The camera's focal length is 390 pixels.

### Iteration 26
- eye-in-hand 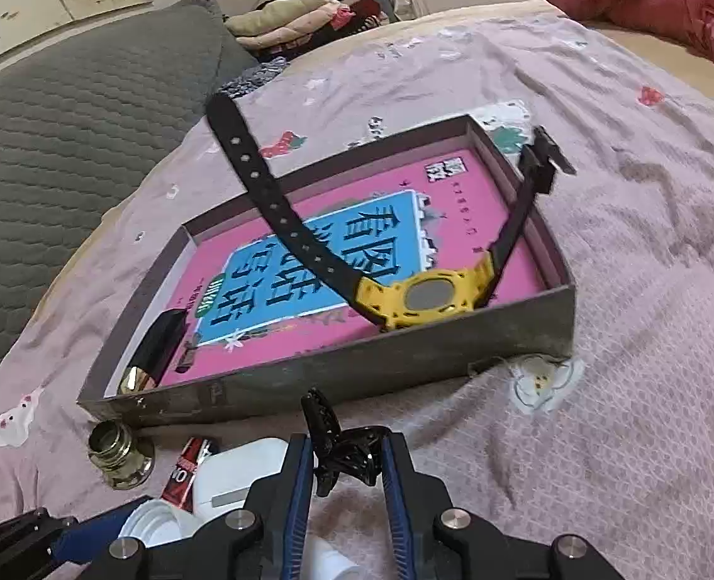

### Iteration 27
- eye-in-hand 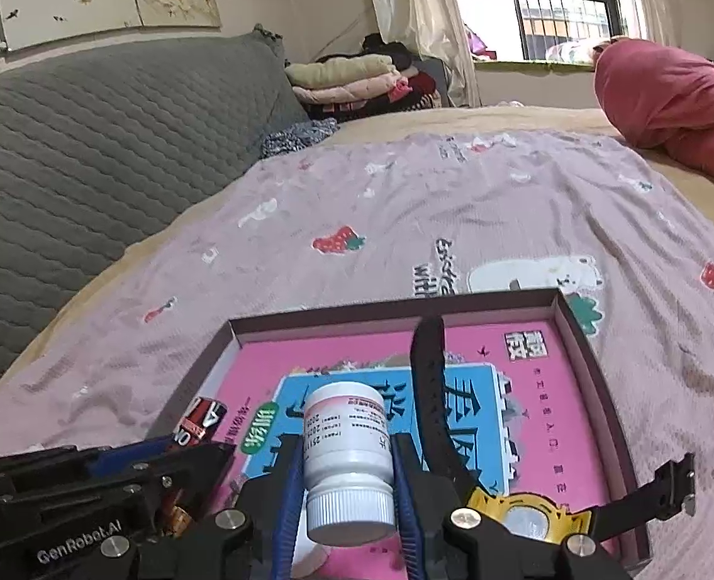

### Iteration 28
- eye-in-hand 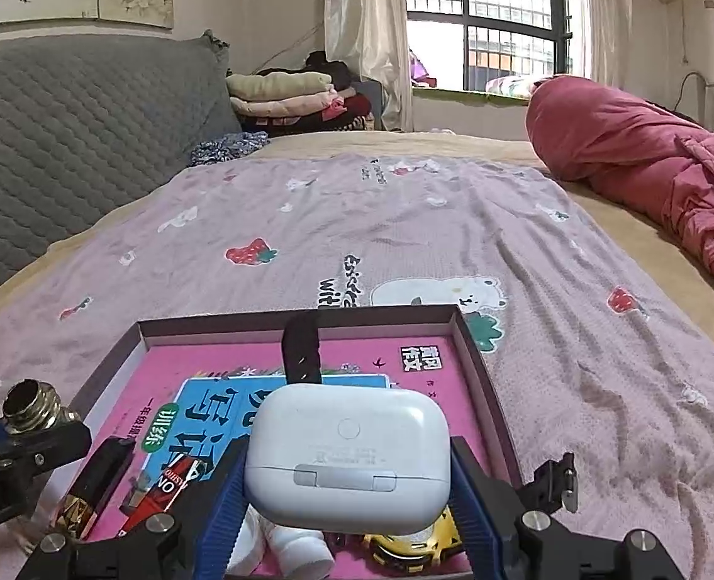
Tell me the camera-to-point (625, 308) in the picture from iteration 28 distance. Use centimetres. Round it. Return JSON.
{"answer_cm": 36}

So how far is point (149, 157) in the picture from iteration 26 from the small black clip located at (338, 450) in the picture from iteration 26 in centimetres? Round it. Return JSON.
{"answer_cm": 110}

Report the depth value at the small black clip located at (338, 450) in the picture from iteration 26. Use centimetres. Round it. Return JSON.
{"answer_cm": 11}

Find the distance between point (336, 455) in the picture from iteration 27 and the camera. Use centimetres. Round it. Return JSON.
{"answer_cm": 10}

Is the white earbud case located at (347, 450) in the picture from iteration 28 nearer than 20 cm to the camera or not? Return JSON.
{"answer": true}

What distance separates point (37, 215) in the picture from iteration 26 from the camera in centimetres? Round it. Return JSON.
{"answer_cm": 61}

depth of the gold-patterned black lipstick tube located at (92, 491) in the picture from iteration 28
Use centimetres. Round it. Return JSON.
{"answer_cm": 17}

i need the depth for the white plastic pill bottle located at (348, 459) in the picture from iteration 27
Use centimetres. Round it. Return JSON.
{"answer_cm": 9}

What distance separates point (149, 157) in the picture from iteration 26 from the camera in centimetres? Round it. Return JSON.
{"answer_cm": 94}

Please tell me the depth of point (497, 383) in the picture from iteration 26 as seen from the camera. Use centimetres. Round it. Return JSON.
{"answer_cm": 14}

